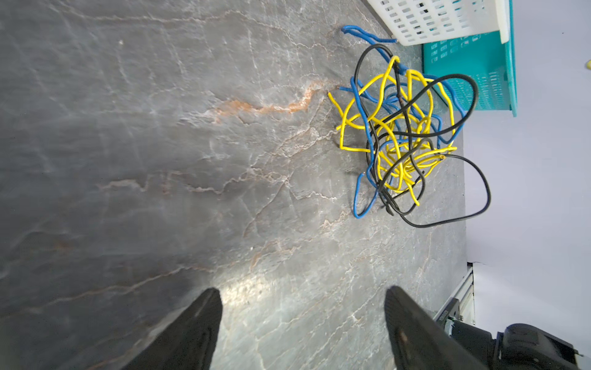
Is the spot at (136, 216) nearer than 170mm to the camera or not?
yes
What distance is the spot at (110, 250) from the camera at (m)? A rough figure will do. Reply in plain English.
The depth of the spot at (110, 250) is 0.09m.
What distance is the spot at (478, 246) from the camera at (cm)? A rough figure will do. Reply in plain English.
The spot at (478, 246) is at a depth of 58cm.
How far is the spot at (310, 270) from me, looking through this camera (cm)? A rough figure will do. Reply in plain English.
Along the camera's viewing axis, the spot at (310, 270) is 16cm out.
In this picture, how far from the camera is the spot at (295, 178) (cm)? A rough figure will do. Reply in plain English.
Along the camera's viewing axis, the spot at (295, 178) is 15cm out.
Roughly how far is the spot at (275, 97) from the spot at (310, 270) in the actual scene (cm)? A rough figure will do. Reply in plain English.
The spot at (310, 270) lies at a distance from the spot at (275, 97) of about 12cm.
